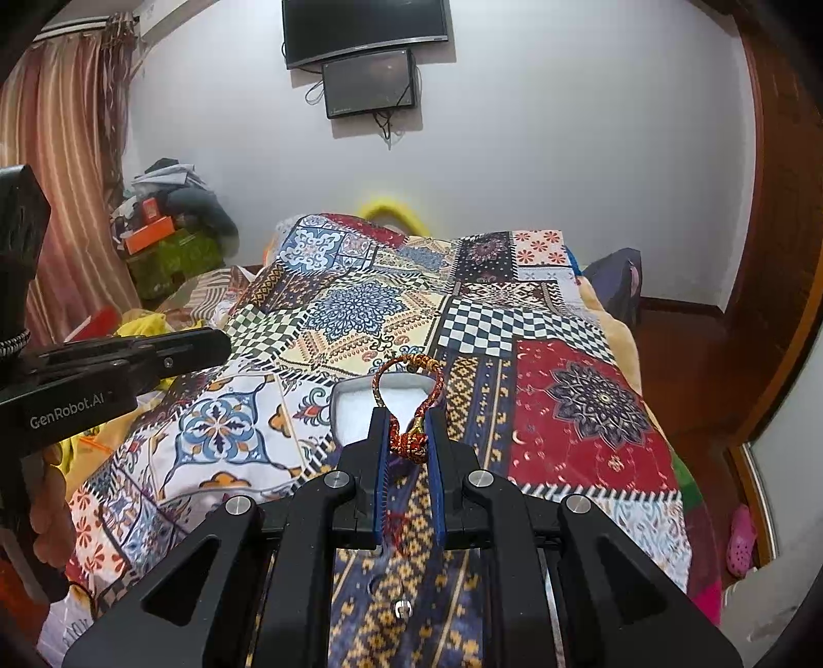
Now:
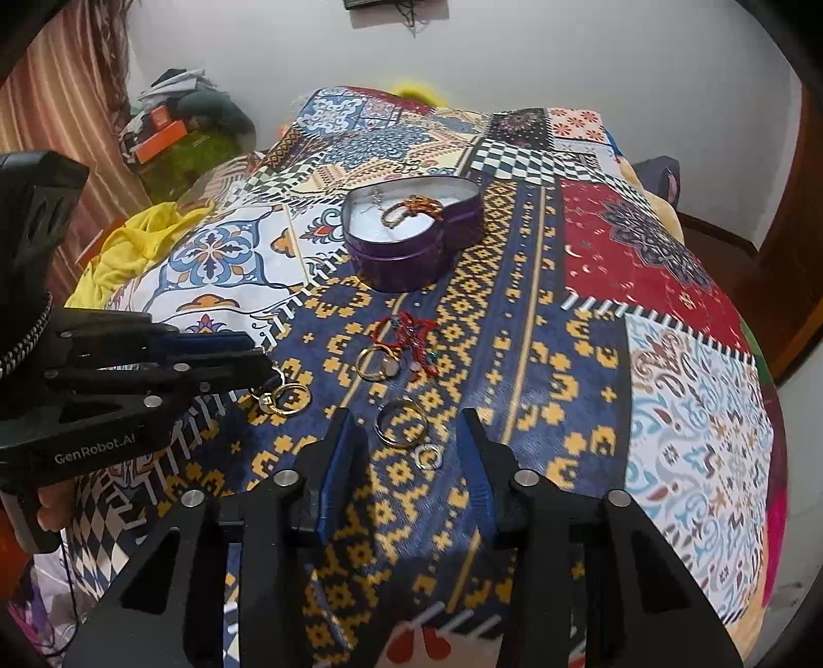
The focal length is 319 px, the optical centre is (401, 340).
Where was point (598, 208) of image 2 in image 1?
[547, 382]
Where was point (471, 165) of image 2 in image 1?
[438, 341]
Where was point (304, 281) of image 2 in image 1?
[301, 466]
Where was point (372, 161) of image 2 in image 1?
[351, 334]
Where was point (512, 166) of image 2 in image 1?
[475, 336]
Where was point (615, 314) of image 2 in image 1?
[545, 497]
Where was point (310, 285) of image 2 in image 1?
[307, 471]
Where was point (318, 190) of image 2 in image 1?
[304, 362]
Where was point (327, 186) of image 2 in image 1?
[312, 358]
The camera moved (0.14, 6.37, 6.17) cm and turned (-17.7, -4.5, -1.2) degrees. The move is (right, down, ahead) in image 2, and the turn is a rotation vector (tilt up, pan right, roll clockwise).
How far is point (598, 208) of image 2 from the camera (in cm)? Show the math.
Same point in image 1: (547, 382)
Lens distortion: too large to triangulate
Estimated depth: about 20.3 cm
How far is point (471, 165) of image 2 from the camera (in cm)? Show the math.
Same point in image 1: (438, 341)
Lens distortion: too large to triangulate
Estimated depth: about 26.4 cm
